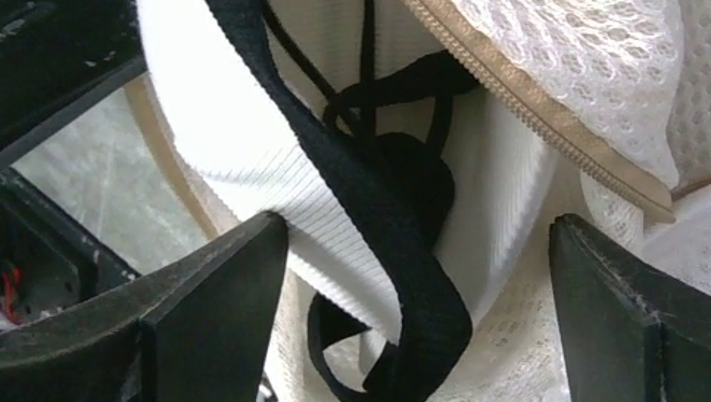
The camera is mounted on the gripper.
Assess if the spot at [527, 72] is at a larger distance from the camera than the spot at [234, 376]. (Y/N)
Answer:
N
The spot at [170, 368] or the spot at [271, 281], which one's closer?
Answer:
the spot at [170, 368]
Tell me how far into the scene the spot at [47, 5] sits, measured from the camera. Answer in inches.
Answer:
6.1 in
